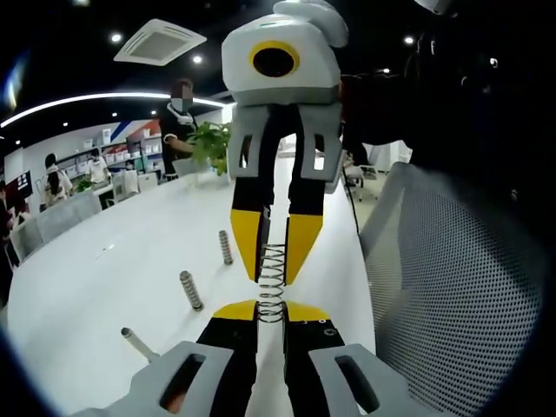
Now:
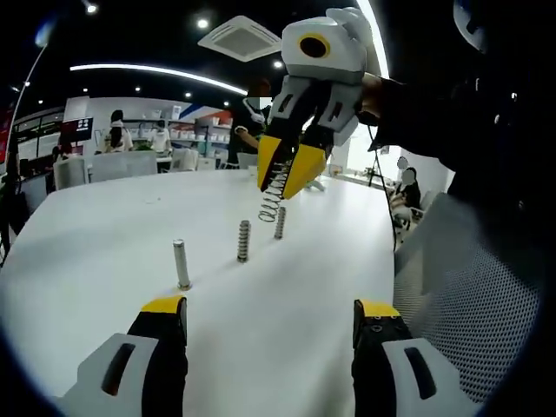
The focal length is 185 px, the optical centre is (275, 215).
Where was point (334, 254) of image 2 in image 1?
hidden
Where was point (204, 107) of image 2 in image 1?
[132, 122]
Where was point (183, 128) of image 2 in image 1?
[117, 149]
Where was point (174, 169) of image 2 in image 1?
[118, 197]
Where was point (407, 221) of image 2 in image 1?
[360, 180]
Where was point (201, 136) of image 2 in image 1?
[136, 153]
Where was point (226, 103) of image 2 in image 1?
[153, 112]
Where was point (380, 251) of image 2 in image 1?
[343, 239]
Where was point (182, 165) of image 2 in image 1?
[124, 189]
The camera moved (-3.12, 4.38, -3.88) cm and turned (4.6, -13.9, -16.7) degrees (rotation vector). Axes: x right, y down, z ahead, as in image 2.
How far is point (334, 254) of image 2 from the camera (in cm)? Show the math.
Same point in image 1: hidden, so can't triangulate
Depth by eye ≈ 30.2 cm
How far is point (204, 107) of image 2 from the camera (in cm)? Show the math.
Same point in image 1: (132, 122)
Lens distortion: too large to triangulate
Depth by eye ≈ 426.4 cm
